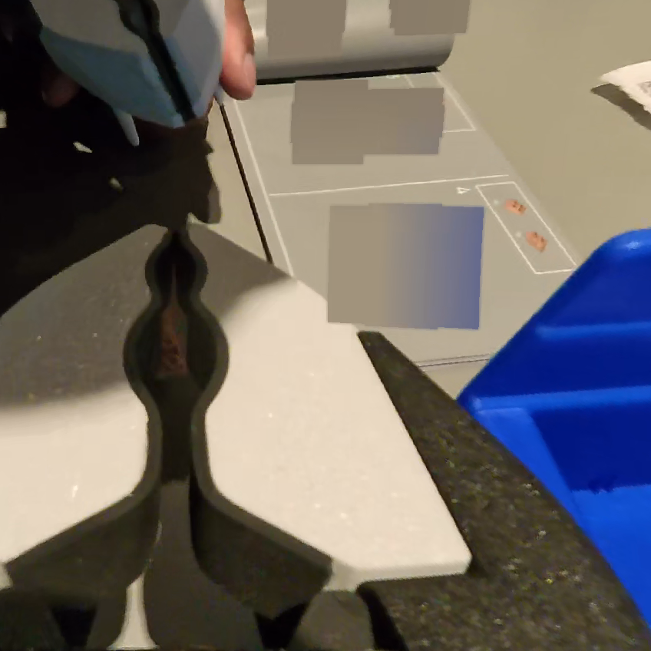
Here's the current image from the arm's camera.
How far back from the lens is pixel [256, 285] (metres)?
0.106 m
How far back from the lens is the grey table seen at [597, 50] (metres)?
0.409 m
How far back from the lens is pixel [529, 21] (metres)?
0.423 m
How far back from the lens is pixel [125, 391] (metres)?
0.081 m
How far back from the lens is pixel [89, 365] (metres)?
0.083 m
